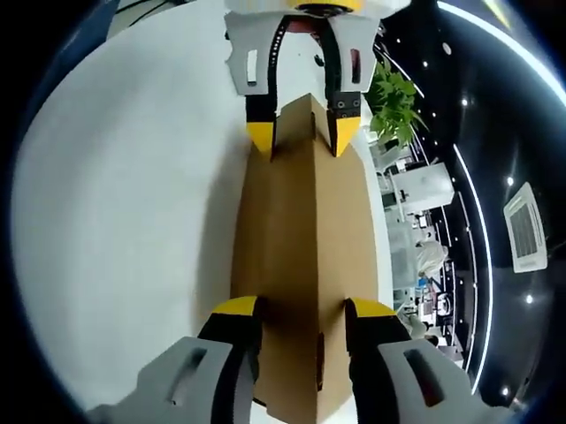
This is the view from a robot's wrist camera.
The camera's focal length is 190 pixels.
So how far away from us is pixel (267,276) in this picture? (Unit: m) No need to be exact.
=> The depth is 0.12 m.
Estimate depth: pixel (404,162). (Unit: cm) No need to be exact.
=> Estimated at 494 cm.
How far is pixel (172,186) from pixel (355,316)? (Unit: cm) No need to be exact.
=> approx 16 cm
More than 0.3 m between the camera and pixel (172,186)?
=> no
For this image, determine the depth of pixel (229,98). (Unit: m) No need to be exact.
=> It's about 0.20 m away.
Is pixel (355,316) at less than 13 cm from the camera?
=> yes
